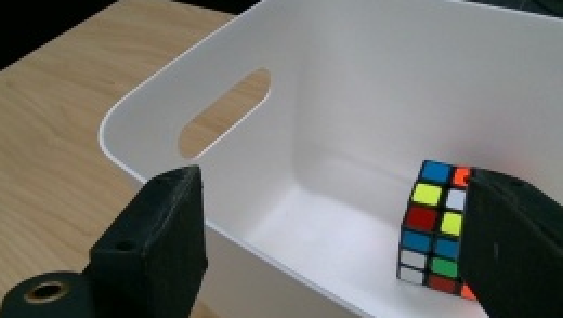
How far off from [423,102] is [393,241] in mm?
96

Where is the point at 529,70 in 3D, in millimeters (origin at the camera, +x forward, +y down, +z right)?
(250, -47, 132)

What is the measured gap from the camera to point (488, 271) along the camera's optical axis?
0.090 metres

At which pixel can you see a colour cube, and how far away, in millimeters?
[434,223], 257 millimeters

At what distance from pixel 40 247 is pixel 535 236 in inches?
15.34

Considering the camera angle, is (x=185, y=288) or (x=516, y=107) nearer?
(x=185, y=288)

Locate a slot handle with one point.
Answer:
(226,113)

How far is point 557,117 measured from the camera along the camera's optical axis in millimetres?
251

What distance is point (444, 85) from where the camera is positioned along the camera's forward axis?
11.33 inches

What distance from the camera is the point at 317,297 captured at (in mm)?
145

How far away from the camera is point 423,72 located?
0.293 metres

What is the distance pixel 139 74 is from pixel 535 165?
0.429m

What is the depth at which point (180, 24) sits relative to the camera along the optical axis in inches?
24.51

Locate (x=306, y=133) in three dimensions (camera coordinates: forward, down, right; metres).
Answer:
(0.363, -0.020, 0.019)

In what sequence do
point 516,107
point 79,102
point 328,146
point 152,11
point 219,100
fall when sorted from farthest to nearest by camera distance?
1. point 152,11
2. point 79,102
3. point 219,100
4. point 328,146
5. point 516,107

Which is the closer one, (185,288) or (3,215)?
(185,288)

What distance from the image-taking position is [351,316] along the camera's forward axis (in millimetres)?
138

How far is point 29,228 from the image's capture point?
1.304 feet

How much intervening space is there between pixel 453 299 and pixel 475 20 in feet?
0.541
